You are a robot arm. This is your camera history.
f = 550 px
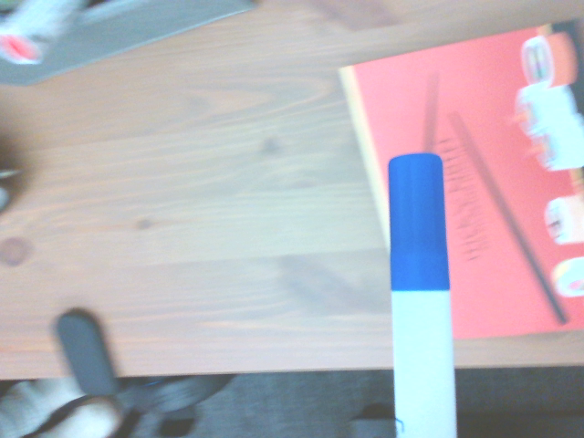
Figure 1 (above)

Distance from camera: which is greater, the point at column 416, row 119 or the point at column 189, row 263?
the point at column 189, row 263

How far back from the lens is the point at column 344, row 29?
33.9 cm

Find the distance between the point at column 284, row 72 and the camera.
35.3 cm

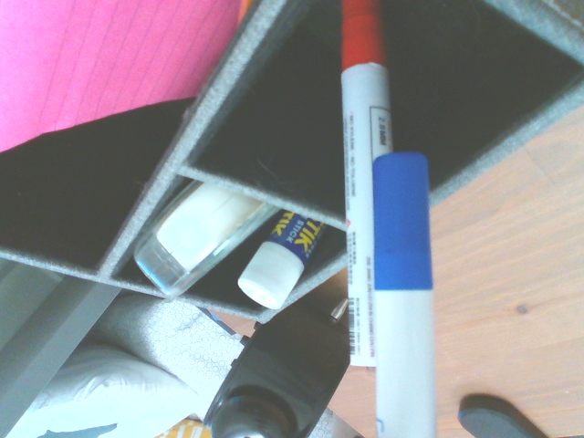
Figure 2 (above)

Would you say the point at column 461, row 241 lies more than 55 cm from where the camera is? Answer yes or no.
no

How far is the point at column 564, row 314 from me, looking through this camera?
28.6 cm

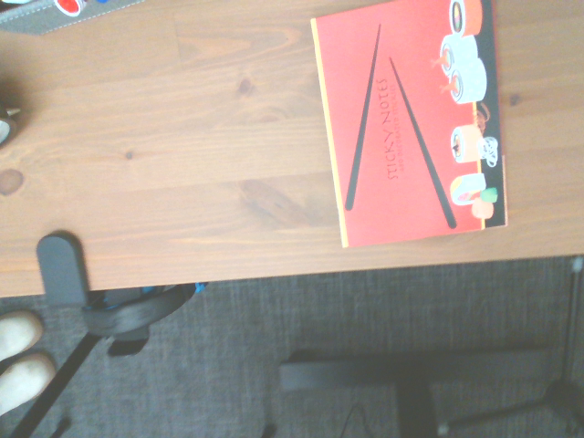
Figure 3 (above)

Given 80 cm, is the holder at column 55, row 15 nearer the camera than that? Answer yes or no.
yes

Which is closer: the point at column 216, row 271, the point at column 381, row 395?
the point at column 216, row 271

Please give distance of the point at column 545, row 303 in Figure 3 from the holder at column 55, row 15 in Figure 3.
115.2 cm

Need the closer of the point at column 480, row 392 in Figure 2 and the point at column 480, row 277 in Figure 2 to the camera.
the point at column 480, row 277 in Figure 2

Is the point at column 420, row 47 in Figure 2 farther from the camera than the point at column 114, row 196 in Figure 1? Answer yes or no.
no

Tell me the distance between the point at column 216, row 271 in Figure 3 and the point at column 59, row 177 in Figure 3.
15.6 cm

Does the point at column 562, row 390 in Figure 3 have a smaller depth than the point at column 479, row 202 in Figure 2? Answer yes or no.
no

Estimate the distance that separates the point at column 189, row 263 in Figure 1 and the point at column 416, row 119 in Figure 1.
18.8 cm

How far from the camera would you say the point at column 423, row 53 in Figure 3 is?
41.9 cm

